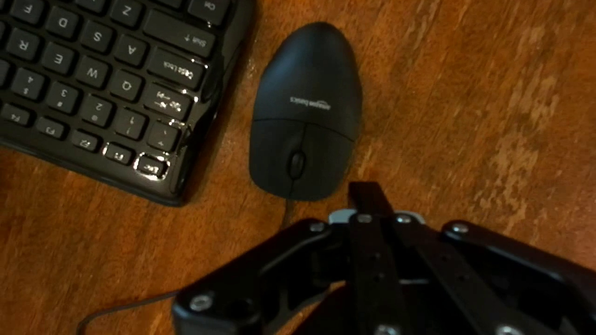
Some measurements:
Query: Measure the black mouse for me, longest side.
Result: around 10.4 cm
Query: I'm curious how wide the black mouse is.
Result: Roughly 6.1 cm.
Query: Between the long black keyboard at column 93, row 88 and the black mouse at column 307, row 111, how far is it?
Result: Around 11.8 cm.
